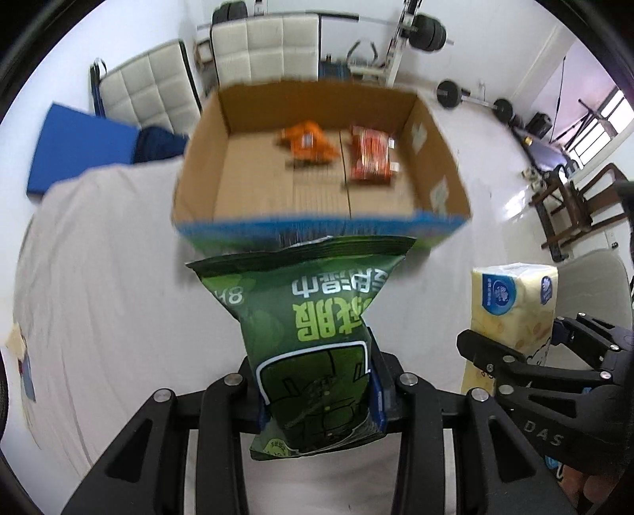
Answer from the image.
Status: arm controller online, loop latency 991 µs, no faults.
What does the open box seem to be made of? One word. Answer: Cardboard
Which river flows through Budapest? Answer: The Danube
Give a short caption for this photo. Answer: Gripper holding a green bag near a box
Compare the depth of the point at (243, 192) and the point at (246, 416); which is closer to the camera? Answer: The point at (246, 416).
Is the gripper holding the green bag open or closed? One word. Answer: Closed
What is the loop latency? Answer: The loop latency is 991 µs.
Which of the point at (208, 216) and the crinkly green foil snack bag @ (312, 337) is at the front, depth-wise? Answer: The crinkly green foil snack bag @ (312, 337).
Depth of the point at (394, 224) from the viewer? Answer in cm. Answer: About 24.1 centimeters.
